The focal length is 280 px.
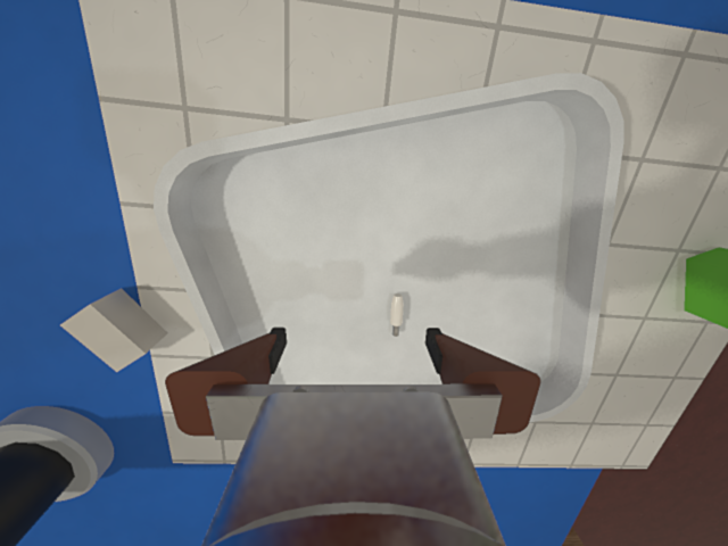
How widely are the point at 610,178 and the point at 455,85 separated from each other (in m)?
0.11

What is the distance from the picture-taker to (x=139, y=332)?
19.2 cm

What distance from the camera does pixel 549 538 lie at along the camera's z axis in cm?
33.8

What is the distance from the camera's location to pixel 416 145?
0.17 meters

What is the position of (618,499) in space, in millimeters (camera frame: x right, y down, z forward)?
(1410, 1258, 1529)

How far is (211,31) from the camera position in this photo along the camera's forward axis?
15.0 cm

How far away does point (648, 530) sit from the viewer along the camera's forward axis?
165.0 centimetres

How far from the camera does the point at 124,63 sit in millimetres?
153

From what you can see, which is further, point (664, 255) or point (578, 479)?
point (578, 479)

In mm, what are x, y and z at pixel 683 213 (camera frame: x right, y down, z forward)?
(233, -44, 201)

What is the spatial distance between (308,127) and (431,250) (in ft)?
0.37

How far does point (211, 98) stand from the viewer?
0.16 metres

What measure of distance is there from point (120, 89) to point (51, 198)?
0.09m

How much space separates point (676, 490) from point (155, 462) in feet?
8.29

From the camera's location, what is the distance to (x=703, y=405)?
130.8cm

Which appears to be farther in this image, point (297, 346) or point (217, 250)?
point (297, 346)

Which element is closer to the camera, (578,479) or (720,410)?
(578,479)
